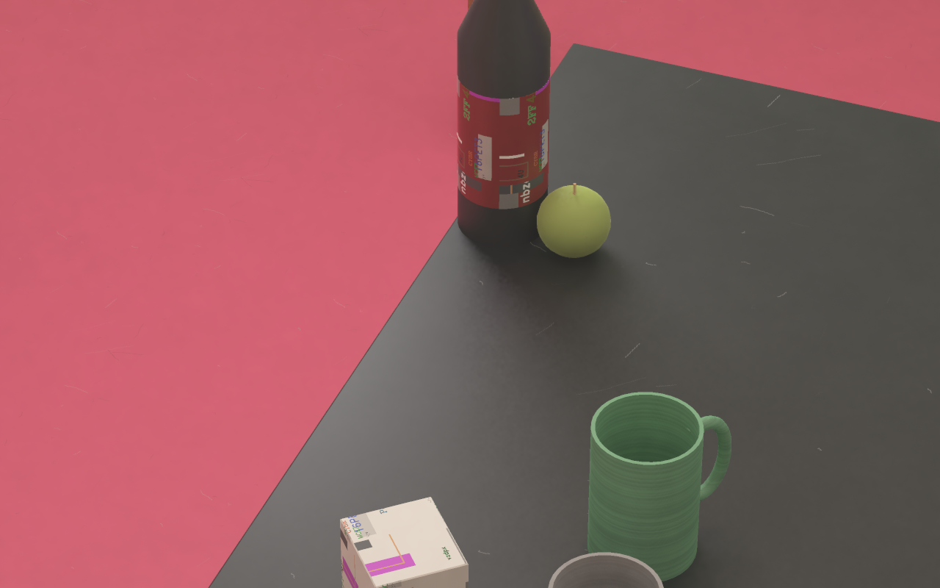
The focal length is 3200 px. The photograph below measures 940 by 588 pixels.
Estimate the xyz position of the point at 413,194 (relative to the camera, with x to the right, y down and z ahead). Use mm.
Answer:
(-72, -128, 4121)

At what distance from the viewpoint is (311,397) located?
149.53 inches

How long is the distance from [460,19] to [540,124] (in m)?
1.849

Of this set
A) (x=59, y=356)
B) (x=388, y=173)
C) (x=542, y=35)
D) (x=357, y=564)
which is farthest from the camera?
(x=388, y=173)

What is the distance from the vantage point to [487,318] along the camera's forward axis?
2598 millimetres

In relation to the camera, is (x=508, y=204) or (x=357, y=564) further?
(x=508, y=204)

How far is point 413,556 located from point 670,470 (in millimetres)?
216

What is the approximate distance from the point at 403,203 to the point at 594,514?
5.891 ft

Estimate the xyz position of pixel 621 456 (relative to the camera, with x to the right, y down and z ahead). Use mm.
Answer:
(112, 120, 2373)

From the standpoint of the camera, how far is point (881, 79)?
4330 mm

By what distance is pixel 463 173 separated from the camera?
8.697ft

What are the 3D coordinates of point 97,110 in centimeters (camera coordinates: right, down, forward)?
(-49.7, -24.4, 427.1)

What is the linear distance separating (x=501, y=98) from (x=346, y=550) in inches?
19.99

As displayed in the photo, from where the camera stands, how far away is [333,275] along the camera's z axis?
3.986m

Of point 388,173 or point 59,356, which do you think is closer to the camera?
point 59,356

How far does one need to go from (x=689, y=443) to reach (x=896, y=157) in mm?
530

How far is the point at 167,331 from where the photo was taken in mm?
3897

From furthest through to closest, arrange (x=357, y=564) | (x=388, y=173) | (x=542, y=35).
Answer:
(x=388, y=173)
(x=542, y=35)
(x=357, y=564)

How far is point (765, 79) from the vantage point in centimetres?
432.9

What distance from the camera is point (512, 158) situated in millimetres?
2619

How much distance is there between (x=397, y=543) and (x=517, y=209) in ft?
1.724

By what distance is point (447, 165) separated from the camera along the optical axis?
417.2 cm

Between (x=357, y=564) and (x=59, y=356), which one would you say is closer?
(x=357, y=564)
